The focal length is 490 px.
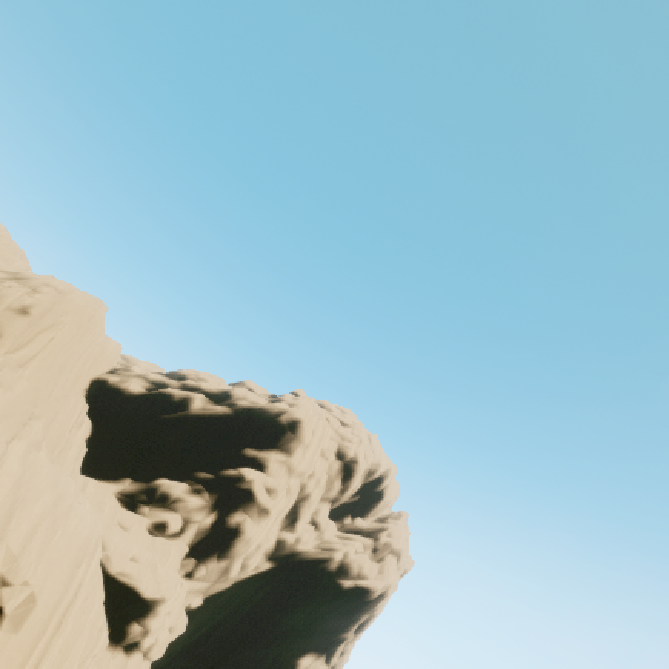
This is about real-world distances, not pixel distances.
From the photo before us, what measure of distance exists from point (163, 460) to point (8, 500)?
50.8 ft

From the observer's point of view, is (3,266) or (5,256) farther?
(5,256)

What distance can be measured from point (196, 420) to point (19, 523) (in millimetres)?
17664

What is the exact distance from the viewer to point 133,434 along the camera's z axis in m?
32.8

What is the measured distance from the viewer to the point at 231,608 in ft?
116

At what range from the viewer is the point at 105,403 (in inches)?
1357

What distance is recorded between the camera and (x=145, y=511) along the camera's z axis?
28037mm

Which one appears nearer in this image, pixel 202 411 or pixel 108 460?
pixel 108 460

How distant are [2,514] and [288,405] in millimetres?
23115

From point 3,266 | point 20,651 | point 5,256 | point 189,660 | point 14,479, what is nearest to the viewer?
point 20,651

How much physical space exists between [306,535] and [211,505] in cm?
1024

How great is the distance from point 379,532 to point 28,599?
100ft

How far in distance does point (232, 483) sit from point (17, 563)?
16487 millimetres

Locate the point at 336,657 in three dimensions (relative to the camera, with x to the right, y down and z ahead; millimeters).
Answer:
(70, 29502, 43224)

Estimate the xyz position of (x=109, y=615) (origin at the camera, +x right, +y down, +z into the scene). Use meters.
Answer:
(-10.63, 13.36, 22.65)

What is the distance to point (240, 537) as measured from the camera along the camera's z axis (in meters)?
31.1

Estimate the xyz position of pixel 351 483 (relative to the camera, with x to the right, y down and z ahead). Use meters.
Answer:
(1.37, 12.79, 41.03)

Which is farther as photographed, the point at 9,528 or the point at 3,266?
the point at 3,266

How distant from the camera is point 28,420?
70.7 ft

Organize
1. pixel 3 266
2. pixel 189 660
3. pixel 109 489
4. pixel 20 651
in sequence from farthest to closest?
pixel 189 660 → pixel 3 266 → pixel 109 489 → pixel 20 651

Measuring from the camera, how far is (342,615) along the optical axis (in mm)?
39382

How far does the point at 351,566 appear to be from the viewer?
37.8 m

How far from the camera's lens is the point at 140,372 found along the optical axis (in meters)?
37.4
